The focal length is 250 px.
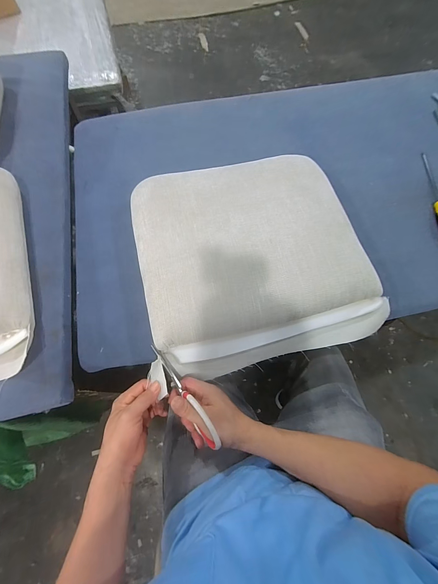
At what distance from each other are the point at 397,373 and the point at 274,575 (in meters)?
1.19

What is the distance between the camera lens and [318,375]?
1.881 ft

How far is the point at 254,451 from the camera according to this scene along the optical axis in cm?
37.3

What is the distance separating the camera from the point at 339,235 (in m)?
0.50

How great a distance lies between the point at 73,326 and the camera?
0.49m

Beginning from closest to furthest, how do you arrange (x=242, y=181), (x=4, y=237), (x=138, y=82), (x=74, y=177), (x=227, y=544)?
(x=227, y=544)
(x=4, y=237)
(x=242, y=181)
(x=74, y=177)
(x=138, y=82)

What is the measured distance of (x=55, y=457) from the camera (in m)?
1.00

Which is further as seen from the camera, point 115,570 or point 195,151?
point 195,151

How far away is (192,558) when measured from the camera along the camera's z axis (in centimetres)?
24.8

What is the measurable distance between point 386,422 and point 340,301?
2.962 feet

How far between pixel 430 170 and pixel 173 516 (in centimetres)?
97.4

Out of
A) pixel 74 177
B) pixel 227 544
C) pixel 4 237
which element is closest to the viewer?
pixel 227 544

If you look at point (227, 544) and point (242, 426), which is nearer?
point (227, 544)

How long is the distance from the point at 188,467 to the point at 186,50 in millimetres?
2914

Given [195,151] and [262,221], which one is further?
[195,151]

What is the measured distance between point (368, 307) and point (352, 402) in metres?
0.19

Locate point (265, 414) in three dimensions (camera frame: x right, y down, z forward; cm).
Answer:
(20.0, 52.1, 107.0)

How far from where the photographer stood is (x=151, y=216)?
0.50 m

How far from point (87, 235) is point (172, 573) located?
1.872 ft

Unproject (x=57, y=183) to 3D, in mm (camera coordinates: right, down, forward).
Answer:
(-368, -247, 574)

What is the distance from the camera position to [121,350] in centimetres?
47.4

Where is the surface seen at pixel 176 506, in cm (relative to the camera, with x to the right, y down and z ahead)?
(-6.8, 34.7, 40.6)

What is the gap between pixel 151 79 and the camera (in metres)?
1.93
